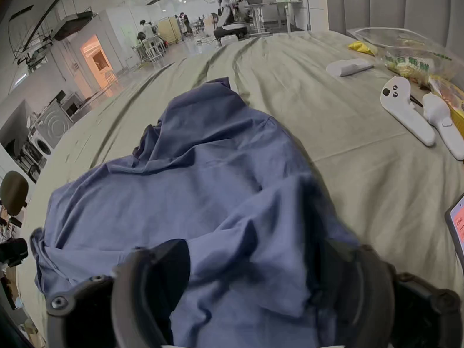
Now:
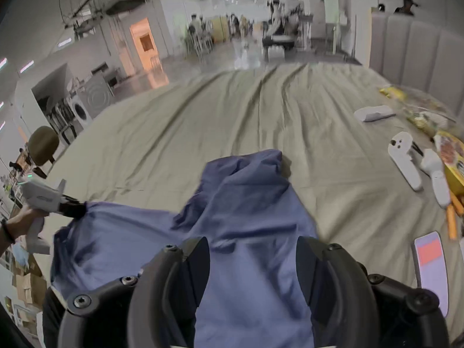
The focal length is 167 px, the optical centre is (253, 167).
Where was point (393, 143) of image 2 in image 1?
[386, 92]
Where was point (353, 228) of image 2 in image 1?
[372, 220]
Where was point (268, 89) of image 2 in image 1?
[217, 67]
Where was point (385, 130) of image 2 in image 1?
[369, 82]
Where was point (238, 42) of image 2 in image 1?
[191, 40]
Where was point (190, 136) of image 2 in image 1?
[128, 141]
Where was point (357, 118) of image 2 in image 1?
[331, 74]
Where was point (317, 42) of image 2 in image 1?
[271, 25]
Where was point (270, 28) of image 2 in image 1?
[220, 18]
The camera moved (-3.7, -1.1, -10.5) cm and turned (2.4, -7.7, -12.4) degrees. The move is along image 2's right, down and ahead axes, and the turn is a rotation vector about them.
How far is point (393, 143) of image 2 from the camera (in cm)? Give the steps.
Same point in image 1: (386, 92)
Lens distortion: too large to triangulate
Estimated depth ≈ 28.3 cm
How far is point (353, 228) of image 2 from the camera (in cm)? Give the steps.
Same point in image 1: (372, 220)
Lens distortion: too large to triangulate
Estimated depth ≈ 21.7 cm
